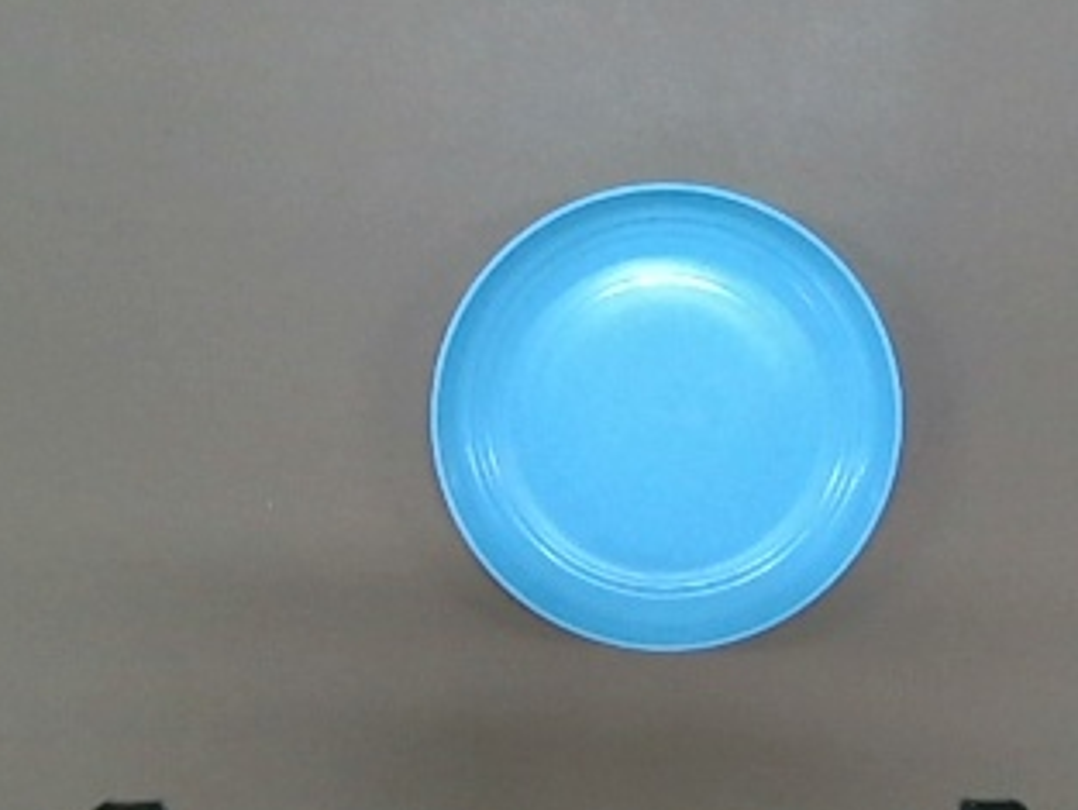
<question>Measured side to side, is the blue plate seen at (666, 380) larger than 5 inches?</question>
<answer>yes</answer>
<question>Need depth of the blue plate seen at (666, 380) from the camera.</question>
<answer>23 inches</answer>
